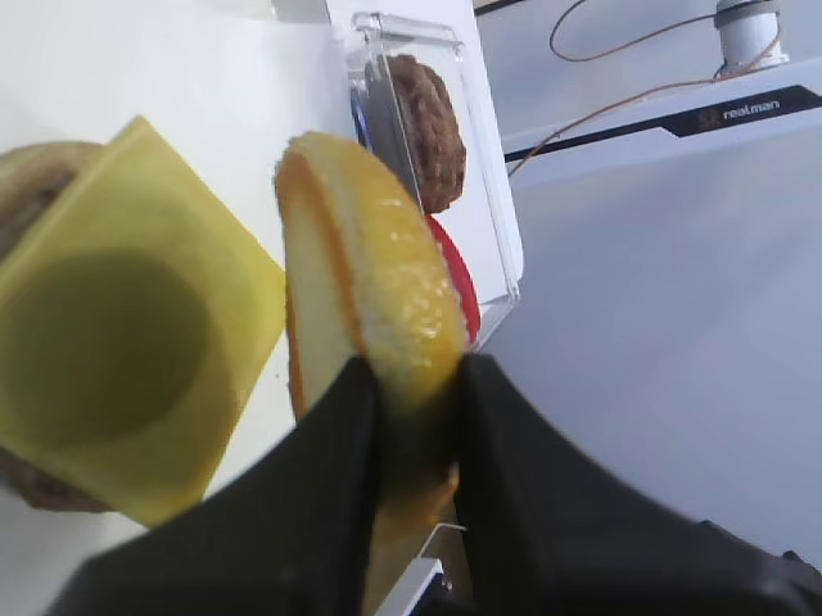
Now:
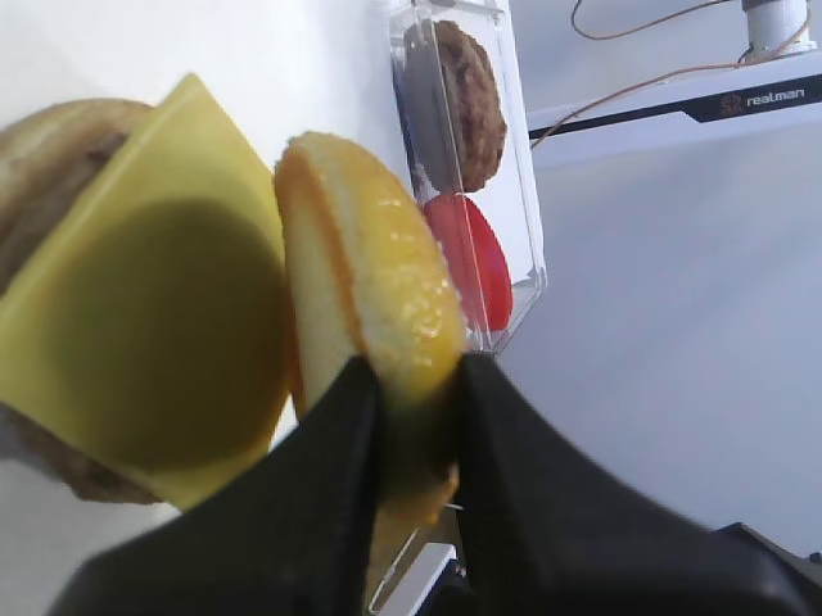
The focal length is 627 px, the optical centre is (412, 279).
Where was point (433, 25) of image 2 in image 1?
[387, 59]
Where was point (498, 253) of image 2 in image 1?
[463, 271]
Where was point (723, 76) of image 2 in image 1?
[700, 91]
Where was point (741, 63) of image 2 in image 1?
[717, 78]
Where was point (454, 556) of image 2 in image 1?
[440, 570]
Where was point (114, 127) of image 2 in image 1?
[67, 167]
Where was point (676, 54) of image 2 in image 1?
[654, 72]
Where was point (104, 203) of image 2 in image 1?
[52, 235]
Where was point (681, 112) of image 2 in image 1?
[659, 128]
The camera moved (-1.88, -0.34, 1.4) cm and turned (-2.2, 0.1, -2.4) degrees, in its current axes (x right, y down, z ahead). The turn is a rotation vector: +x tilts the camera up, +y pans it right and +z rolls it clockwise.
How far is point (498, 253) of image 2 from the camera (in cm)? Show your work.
In image 1: (463, 271)
Lens distortion: small
Without the rotation = (463, 271) rotated by (2.2, -0.1, 2.4) degrees = (463, 249)
Shift in x = 463 - 498 = -35 px
Pixels from centre = 463 - 412 = 51 px
Depth = (focal length * move right - pixels from centre * move ahead) / shift = (627 * (-1.88) - 51 * 1.4) / (-35) = (-1178.76 - 71.4) / (-35) = -1250.16 / (-35) = 35.7 cm
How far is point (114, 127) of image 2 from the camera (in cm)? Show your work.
In image 1: (67, 167)
Lens distortion: small
Without the rotation = (67, 167) rotated by (2.2, -0.1, 2.4) degrees = (68, 127)
Shift in x = 68 - 114 = -46 px
Pixels from centre = 68 - 412 = -344 px
Depth = (focal length * move right - pixels from centre * move ahead) / shift = (627 * (-1.88) - (-344) * 1.4) / (-46) = (-1178.76 - (-481.6)) / (-46) = -697.16 / (-46) = 15.2 cm
